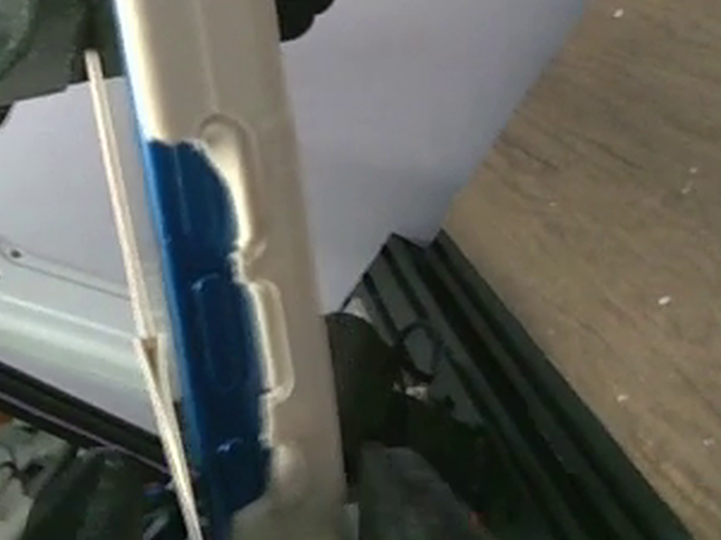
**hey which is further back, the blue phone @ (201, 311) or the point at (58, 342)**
point at (58, 342)

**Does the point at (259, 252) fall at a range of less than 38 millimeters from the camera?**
no

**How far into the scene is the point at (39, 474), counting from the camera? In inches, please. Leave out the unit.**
60.5

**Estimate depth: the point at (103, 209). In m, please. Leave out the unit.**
0.792

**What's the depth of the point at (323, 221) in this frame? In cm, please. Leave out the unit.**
83.9

